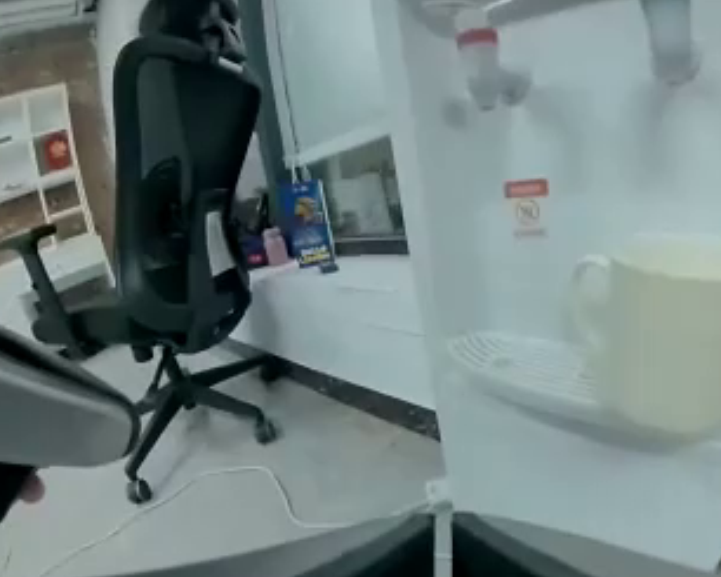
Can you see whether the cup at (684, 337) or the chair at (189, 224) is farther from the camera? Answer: the chair
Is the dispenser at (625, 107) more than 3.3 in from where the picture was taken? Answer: yes
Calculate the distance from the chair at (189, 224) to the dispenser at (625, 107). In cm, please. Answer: 89.9 cm
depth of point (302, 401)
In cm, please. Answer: 114.5 cm
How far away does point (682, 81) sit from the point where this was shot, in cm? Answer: 14.0 cm
